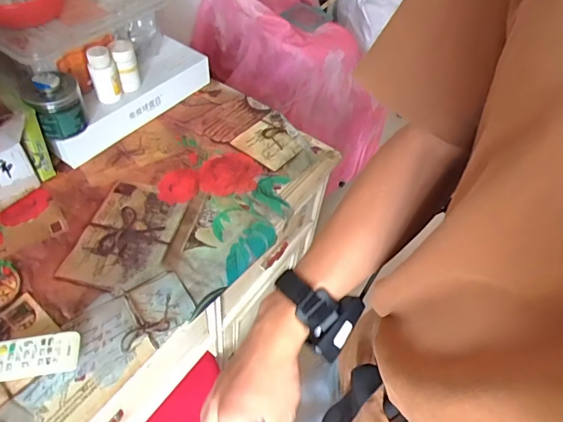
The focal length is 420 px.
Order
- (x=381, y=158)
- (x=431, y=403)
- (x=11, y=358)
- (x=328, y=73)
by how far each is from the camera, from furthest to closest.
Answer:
(x=328, y=73) → (x=11, y=358) → (x=381, y=158) → (x=431, y=403)

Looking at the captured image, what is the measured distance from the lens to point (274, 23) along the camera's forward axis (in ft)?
3.727

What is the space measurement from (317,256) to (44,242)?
44.2 cm

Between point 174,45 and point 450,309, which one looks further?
point 174,45

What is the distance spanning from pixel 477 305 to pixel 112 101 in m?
0.696

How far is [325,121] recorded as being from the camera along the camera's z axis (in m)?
1.258

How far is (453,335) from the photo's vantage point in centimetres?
26.5

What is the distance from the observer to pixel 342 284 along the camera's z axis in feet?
1.292

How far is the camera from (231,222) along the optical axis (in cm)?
67.5

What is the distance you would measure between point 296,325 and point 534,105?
10.59 inches

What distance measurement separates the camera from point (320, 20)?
1.410 m

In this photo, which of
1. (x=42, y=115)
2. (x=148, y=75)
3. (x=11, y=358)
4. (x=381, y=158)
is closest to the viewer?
(x=381, y=158)

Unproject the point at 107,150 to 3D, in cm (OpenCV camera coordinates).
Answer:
(-31.3, -10.8, 75.0)

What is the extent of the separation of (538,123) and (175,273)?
514mm

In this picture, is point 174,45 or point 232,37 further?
point 232,37

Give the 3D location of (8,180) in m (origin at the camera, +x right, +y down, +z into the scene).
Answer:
(-0.413, -0.045, 0.630)

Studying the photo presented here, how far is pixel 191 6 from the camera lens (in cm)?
119.3

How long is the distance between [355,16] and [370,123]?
492 millimetres

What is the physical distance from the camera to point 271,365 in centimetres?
37.9

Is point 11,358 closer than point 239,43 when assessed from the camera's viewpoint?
Yes

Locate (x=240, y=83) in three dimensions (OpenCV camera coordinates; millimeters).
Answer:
(-117, -359, 1191)

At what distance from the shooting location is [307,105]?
1191mm

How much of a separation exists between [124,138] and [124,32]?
0.629 feet
